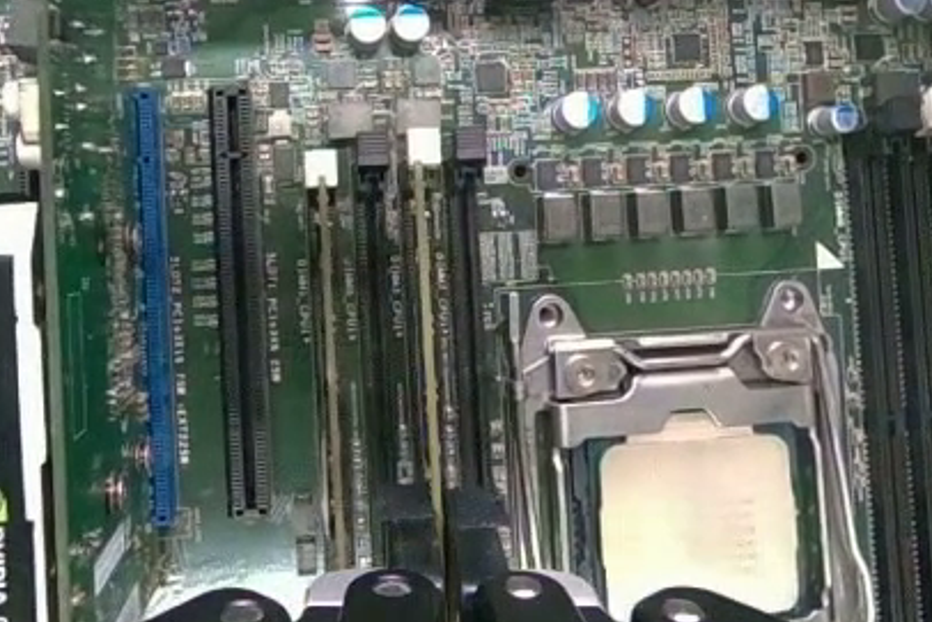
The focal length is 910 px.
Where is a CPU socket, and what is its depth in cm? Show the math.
Pixel: (696, 496)
Endpoints: (514, 482), (848, 463)
Size in pixels = √((848 - 514)² + (482 - 463)²) = 335 px
Physical size ≈ 7.5 cm
Distance from the camera = focal length × physical size / size in pixels = 910 × 7.5 / 335 = 20.4 cm
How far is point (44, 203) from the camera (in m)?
0.128
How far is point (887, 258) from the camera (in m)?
0.207
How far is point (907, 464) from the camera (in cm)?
20.6
